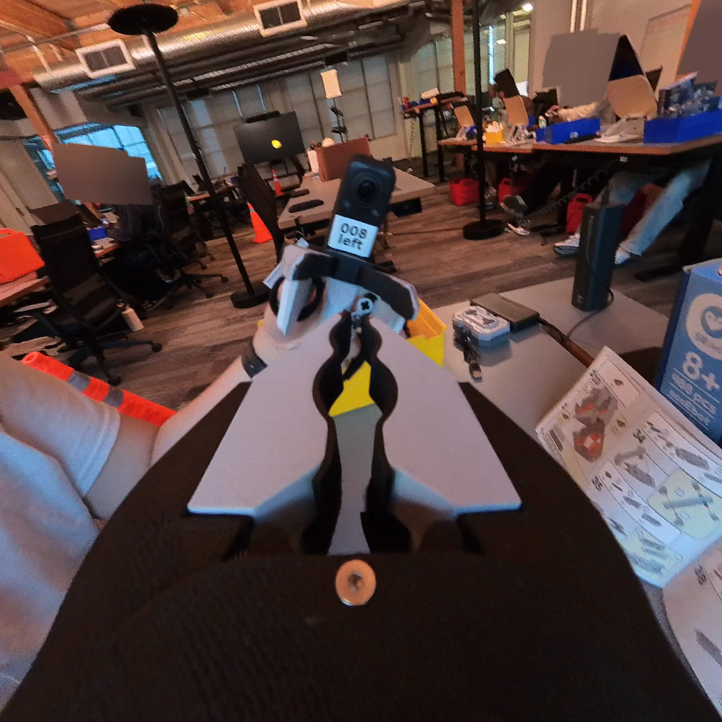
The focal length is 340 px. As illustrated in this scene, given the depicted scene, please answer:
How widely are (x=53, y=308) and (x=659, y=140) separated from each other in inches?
140.41

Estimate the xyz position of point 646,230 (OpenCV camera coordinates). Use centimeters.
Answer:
(170.5, -78.7, 199.4)

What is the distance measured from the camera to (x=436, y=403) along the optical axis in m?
0.088

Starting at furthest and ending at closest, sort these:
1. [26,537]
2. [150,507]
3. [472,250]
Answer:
[472,250] > [26,537] > [150,507]

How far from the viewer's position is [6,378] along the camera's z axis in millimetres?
310

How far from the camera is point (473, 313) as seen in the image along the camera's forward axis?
0.617 metres

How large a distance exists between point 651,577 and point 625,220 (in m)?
3.027

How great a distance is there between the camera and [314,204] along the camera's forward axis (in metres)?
1.728

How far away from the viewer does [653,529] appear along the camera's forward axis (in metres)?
0.269

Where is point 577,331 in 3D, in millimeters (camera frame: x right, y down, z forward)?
(366, -52, 572)

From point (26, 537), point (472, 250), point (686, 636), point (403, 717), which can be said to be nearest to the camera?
point (403, 717)

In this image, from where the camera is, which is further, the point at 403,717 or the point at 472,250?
the point at 472,250

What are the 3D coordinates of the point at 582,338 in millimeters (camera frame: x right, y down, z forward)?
(361, -39, 554)

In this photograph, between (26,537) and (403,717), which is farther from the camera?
(26,537)

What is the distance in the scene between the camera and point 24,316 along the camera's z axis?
2076 millimetres

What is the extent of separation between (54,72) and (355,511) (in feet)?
24.947

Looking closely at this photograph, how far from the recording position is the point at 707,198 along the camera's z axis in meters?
1.732

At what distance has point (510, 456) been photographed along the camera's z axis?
0.246 ft

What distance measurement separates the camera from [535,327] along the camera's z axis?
60.8 centimetres

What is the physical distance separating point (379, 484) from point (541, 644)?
0.127 ft

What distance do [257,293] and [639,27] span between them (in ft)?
20.784

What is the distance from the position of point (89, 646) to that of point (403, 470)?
0.054 m

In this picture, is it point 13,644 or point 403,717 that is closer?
point 403,717
